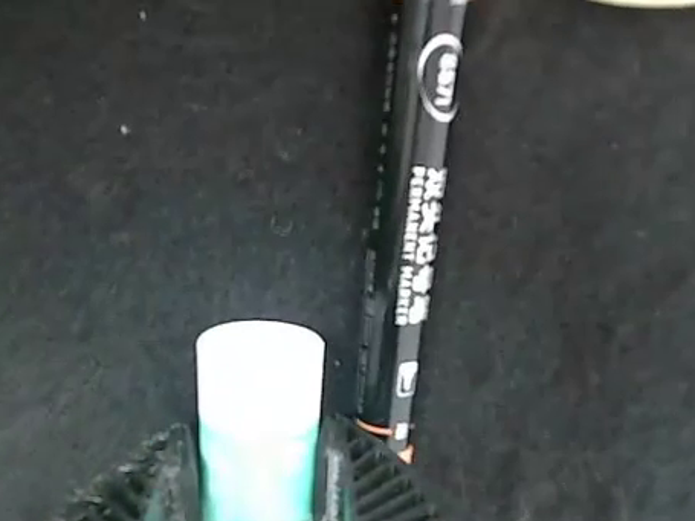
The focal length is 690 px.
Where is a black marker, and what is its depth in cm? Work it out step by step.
Location: (420, 98)
Opposite edges: (373, 224), (436, 231)
Size in the image = √((436 - 373)² + (231 - 224)²) = 63 px
Actual size ≈ 1.1 cm
Depth = focal length × actual size / size in the image = 690 × 1.1 / 63 = 12.0 cm
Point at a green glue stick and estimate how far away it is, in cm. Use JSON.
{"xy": [251, 512], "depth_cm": 12.0}
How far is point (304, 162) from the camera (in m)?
0.12
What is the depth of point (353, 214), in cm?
12.0
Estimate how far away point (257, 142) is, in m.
0.11
